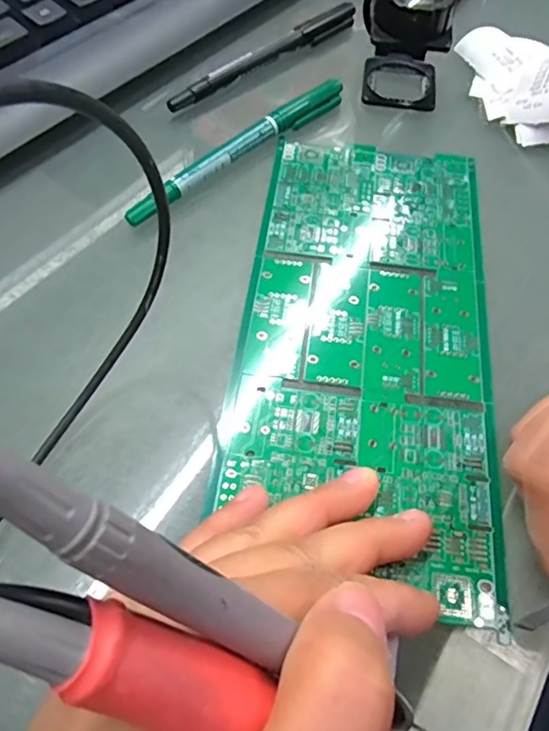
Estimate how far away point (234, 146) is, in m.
0.265
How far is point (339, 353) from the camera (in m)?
0.222
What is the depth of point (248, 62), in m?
0.304
